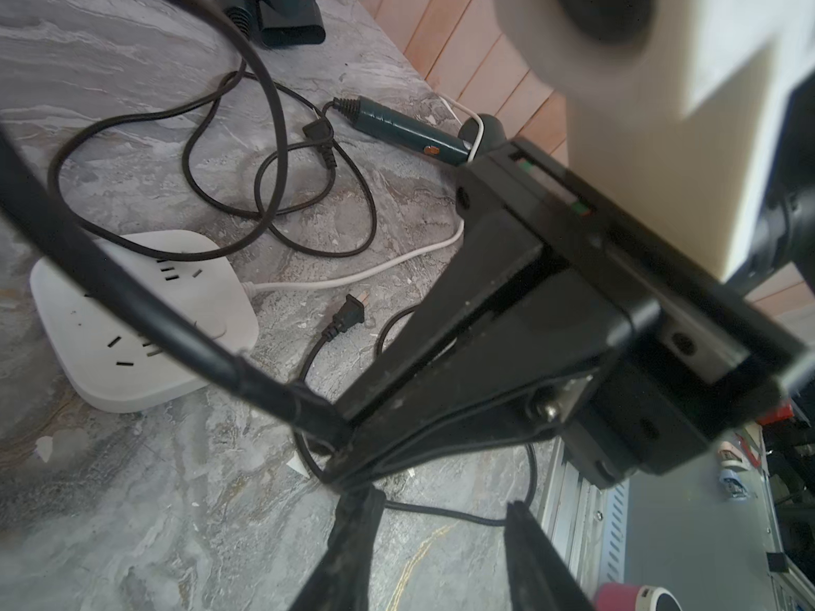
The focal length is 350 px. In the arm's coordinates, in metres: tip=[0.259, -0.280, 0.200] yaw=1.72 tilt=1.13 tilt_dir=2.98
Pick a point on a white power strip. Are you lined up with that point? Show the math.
White power strip: at (122, 375)
Going straight down, the gripper lands at: (284, 541)
Gap right in the picture ≈ -0.108 m
Gap up in the picture ≈ 0.070 m
Picture right, in the arm's axes = (cos(yaw), sin(yaw)) = (cos(1.72), sin(1.72)) = (-0.149, 0.989)
Picture up, in the arm's axes = (-sin(yaw), cos(yaw)) = (-0.989, -0.149)
Move = gap right × picture right + gap up × picture up = -0.108 × (-0.149, 0.989) + 0.070 × (-0.989, -0.149) = (-0.053, -0.117) m
Target = tip + move = (0.259, -0.280) + (-0.053, -0.117) = (0.206, -0.397) m
Distance to move = √((-0.053)² + (-0.117)²) = 0.128 m
Lined up (within 0.02 m)? 0.128 ≥ 0.02, so no
